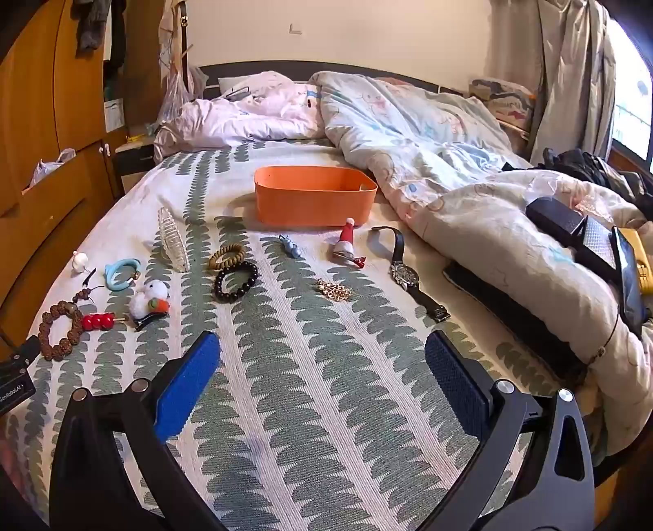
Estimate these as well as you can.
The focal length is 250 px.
Could you estimate how far the small blue clip at <290, 245> is from the camera, in m? -> 0.344 m
Could you estimate how far the wristwatch at <408, 274> is from the camera, in m? -> 0.340 m
Could you estimate how far the gold brooch at <335, 289> is from the camera, in m? -> 0.292 m
Could you estimate how far the orange bin at <312, 196> is from the camera, in m? -> 0.365 m
Could you estimate how far the santa clip at <347, 243> is from the camera, in m? -> 0.343 m
Could you estimate how far the spot at pixel <234, 183> is from the camera, in m? -> 0.567 m
